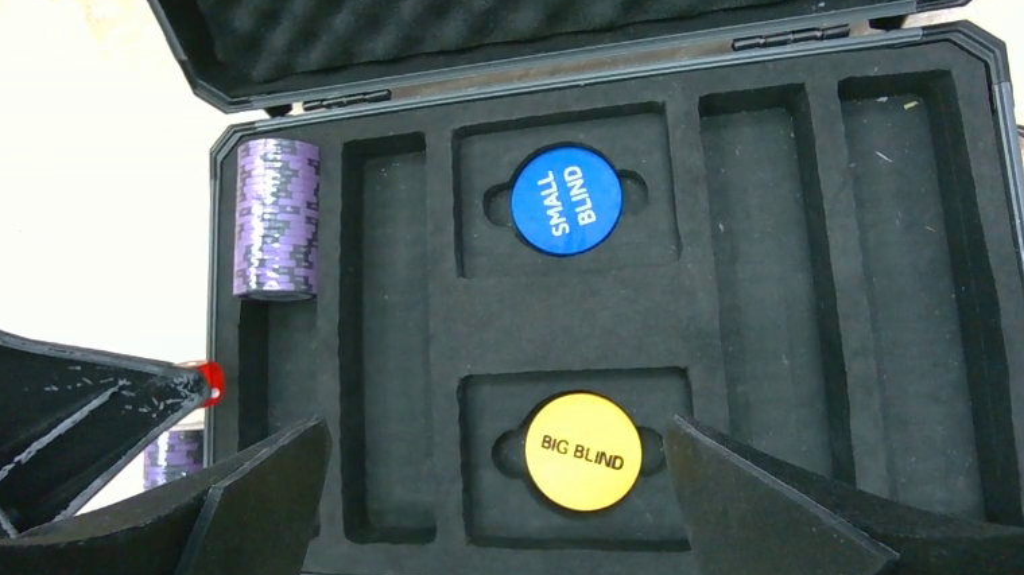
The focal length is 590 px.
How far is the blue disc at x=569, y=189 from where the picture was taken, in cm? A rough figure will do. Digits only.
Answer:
26
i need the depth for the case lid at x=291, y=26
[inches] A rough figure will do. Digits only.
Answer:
10
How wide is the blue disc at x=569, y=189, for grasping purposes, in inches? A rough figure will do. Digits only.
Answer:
2
